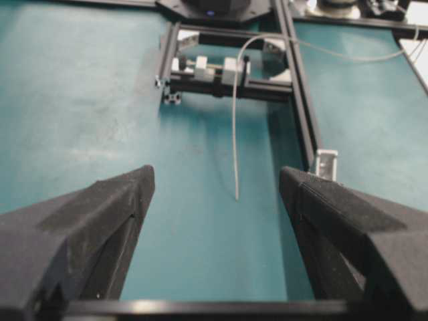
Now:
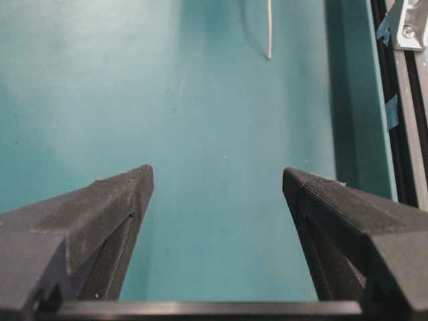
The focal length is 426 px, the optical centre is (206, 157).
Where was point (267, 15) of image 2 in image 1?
[234, 172]
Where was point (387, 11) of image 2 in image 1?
[310, 168]
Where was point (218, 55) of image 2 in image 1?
[202, 198]
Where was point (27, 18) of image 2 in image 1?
[73, 175]
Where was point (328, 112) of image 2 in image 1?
[277, 234]
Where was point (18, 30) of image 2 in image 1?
[67, 182]
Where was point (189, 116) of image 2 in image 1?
[183, 236]
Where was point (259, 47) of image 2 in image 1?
[230, 192]
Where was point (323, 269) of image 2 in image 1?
on the gripper
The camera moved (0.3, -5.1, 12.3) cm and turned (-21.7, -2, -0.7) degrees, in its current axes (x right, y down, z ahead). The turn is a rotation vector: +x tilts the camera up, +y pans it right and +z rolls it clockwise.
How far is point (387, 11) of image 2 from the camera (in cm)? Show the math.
Match in image 1: (310, 168)
Lens distortion: small
Without the rotation = (310, 168) rotated by (21.7, 2, 0.7) degrees = (334, 1)
Disparity in x = 334 - 387 = -53 px
Pixels from centre = 334 - 206 = 128 px
Depth = (focal length * move right - pixels from centre * move ahead) / disparity = (426 * 0.3 - 128 * 12.3) / (-53) = (127.8 - 1574.4) / (-53) = -1446.6 / (-53) = 27.3 cm
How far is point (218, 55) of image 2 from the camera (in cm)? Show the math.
Match in image 1: (202, 198)
Lens distortion: small
Without the rotation = (202, 198) rotated by (21.7, 2, 0.7) degrees = (218, 33)
Disparity in y = 33 - 55 = -22 px
Pixels from centre = 33 - 157 = -124 px
Depth = (focal length * move down - pixels from centre * move ahead) / disparity = (426 * (-5.1) - (-124) * 12.3) / (-22) = (-2172.6 - (-1525.2)) / (-22) = -647.4 / (-22) = 29.4 cm
